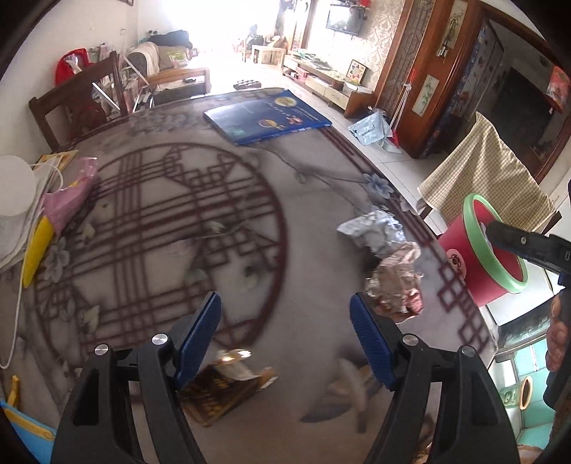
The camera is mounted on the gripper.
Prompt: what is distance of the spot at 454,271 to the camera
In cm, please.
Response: 28.9cm

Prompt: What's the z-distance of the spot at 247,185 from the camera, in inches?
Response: 12.6in

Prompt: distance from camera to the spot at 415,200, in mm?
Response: 1602mm

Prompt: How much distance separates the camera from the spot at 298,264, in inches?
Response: 10.3in

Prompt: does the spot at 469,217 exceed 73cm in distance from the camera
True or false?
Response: false

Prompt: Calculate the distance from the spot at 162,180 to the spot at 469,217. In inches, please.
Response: 21.6in

